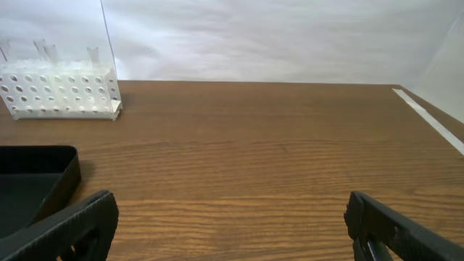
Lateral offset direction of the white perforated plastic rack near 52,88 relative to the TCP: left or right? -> left
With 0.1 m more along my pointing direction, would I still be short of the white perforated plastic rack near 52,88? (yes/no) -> yes
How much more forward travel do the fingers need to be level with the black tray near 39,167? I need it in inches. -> 5.9 in
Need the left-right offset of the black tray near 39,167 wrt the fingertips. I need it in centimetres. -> 26.7 cm to the left
